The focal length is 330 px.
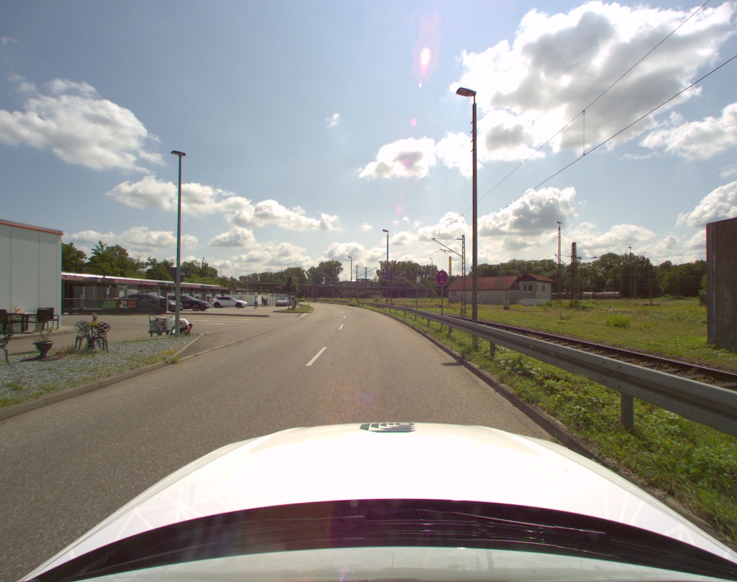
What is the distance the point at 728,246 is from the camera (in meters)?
9.92

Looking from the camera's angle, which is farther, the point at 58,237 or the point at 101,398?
the point at 58,237

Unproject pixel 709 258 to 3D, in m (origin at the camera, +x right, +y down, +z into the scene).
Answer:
(11.15, -1.03, 10.42)

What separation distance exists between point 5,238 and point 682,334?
90.9 feet

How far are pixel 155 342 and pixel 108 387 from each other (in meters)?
5.92

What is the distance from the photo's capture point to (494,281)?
75.9m

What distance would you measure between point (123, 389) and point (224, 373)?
5.71 feet

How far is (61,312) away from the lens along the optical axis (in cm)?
1602

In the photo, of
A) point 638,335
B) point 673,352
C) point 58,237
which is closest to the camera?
point 673,352

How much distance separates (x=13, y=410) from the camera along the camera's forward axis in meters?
4.96

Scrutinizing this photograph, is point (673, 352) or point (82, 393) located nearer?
point (82, 393)

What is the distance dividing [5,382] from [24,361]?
2.34 metres

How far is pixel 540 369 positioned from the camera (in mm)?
5224

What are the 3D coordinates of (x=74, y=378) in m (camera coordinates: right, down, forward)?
(-5.75, 1.70, 6.81)

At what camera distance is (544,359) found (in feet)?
15.5

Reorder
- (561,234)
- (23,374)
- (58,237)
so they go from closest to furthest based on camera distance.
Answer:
(23,374)
(58,237)
(561,234)

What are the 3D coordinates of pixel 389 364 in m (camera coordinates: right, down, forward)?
(0.50, 1.67, 7.61)

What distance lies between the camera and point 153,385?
6.51 metres

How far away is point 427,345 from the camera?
10.5 metres

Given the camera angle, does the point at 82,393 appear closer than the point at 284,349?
Yes

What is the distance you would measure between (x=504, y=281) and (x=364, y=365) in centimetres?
7306

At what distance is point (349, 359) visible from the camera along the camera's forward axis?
8.66m

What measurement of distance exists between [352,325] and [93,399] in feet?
45.1
